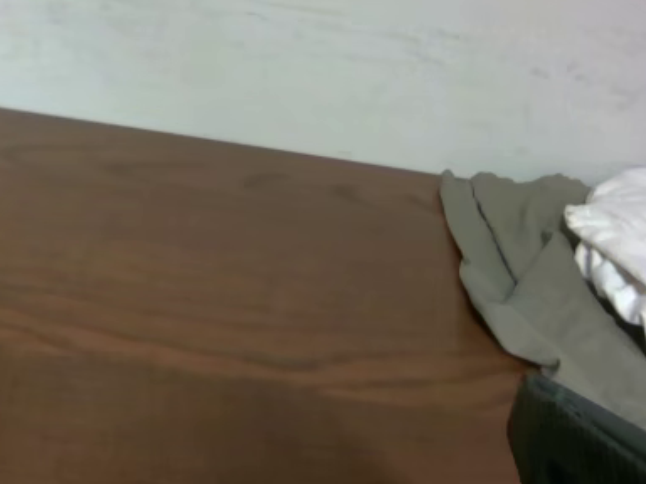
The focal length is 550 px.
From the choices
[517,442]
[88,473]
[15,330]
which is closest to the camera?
[517,442]

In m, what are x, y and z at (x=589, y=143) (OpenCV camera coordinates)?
(0.280, -0.106, 0.624)

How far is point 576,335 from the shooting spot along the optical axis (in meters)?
0.410

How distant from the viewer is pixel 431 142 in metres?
0.608

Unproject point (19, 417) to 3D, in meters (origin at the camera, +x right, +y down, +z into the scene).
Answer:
(-0.156, 0.091, 0.264)

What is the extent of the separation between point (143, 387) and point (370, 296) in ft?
0.612

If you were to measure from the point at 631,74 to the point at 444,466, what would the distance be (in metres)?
0.465

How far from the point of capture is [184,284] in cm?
38.1

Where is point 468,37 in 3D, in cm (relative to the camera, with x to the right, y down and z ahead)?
(13.9, -20.0, 54.9)

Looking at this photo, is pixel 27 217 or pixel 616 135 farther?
pixel 616 135

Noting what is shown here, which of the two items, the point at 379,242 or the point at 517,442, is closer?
the point at 517,442

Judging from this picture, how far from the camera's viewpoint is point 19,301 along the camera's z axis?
1.075 ft

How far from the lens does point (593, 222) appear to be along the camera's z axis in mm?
528

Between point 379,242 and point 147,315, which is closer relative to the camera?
point 147,315

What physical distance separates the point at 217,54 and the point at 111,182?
0.171 metres

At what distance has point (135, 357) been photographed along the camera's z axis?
0.316 meters

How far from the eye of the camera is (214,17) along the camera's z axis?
51.5 centimetres

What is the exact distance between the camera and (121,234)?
0.414 m

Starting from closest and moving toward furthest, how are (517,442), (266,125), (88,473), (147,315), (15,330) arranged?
(517,442)
(88,473)
(15,330)
(147,315)
(266,125)

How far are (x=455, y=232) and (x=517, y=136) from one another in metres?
0.160

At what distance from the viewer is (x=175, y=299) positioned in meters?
0.365

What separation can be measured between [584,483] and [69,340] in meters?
0.300

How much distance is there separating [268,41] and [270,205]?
0.168 m
